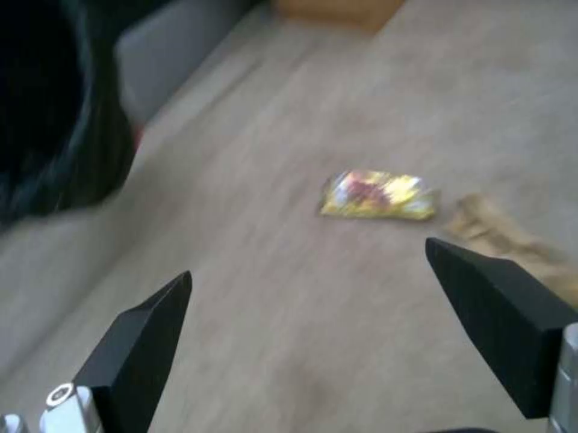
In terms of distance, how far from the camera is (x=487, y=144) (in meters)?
0.552

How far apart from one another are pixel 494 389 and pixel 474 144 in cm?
35.1

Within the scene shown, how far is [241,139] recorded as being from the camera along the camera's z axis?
0.709 meters

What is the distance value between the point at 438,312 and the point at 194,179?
0.514 meters

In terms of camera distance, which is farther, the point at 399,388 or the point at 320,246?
the point at 320,246

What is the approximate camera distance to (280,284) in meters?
0.473

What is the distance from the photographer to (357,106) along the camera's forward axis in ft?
2.273

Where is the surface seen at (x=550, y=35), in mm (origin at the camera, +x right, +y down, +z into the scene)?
(623, -316, 700)

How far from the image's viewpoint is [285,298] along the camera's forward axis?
0.458 metres

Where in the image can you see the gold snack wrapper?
(379, 195)

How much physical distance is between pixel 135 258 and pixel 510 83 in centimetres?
82.5

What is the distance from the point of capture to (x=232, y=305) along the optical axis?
18.42 inches

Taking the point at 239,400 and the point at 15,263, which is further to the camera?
the point at 15,263

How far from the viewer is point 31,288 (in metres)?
0.569

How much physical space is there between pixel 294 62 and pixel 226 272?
0.558m

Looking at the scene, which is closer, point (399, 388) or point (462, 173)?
point (399, 388)

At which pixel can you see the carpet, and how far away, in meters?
(271, 313), 0.449 meters

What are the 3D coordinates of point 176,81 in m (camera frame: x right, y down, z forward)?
(-0.350, -0.303, 0.908)

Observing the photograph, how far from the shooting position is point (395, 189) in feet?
1.690
